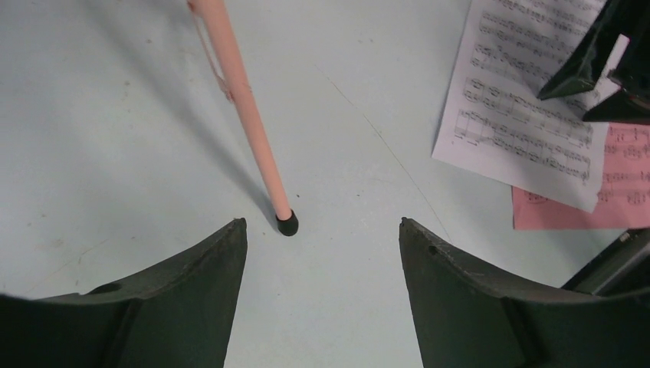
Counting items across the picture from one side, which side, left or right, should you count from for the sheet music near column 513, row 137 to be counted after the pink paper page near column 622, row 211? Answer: right
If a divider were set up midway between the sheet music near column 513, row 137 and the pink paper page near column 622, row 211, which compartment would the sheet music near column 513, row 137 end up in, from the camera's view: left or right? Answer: left
